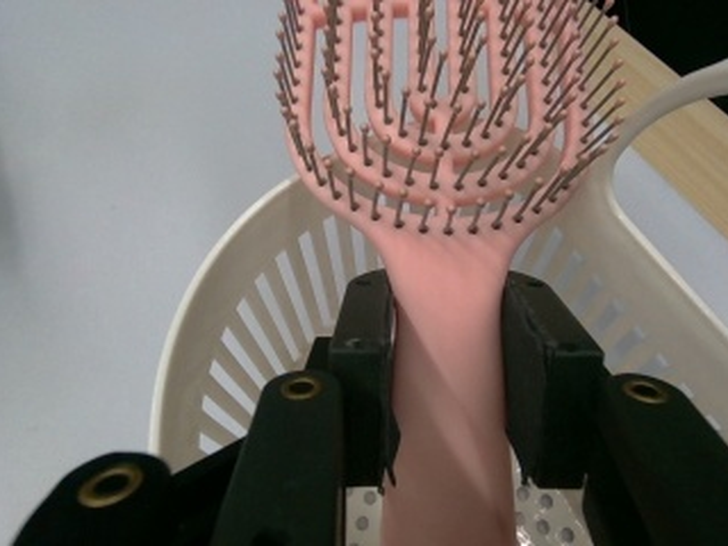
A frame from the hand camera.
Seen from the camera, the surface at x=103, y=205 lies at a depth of 9.7 in.
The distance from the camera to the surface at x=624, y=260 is 3.8 in.
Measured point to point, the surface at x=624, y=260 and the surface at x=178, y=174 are 8.7 in apart.
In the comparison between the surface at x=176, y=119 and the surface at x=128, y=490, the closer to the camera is the surface at x=128, y=490.
